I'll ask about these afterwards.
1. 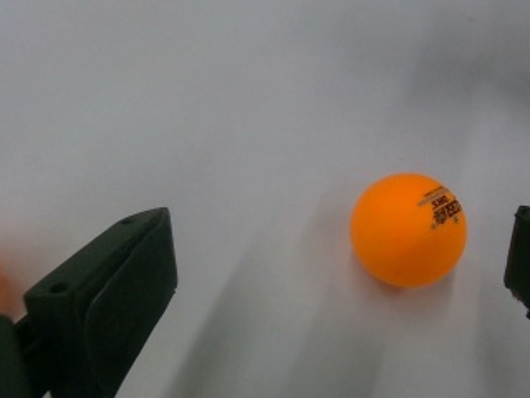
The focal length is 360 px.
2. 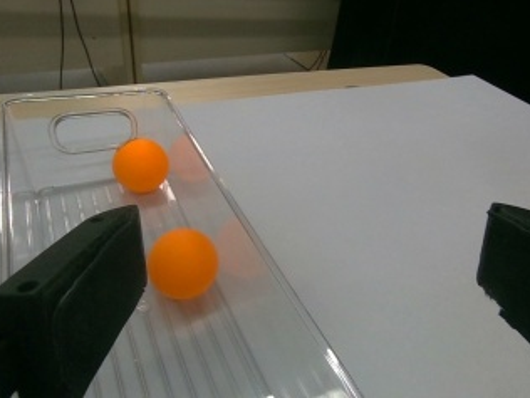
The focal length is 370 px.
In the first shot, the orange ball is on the right.
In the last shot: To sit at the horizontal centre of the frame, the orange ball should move right.
